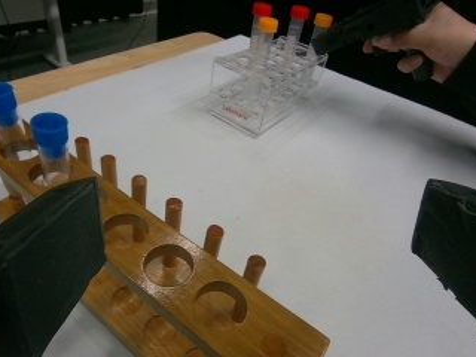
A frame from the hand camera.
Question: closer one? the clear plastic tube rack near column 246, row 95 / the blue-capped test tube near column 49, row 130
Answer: the blue-capped test tube

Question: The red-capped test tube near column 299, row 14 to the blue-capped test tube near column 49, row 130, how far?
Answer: 34.8 centimetres

